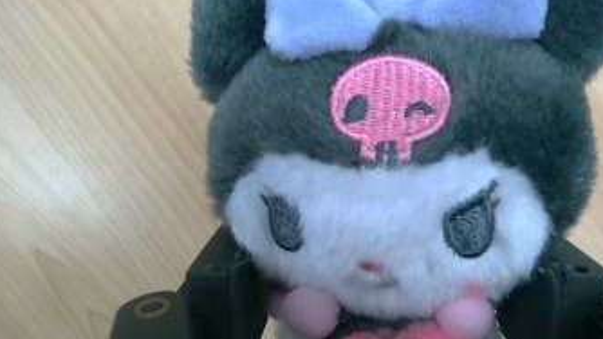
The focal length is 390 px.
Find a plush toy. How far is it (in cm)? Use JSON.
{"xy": [403, 146], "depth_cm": 6.4}
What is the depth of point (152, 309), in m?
0.069
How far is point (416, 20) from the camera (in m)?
0.061
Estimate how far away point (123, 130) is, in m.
0.272
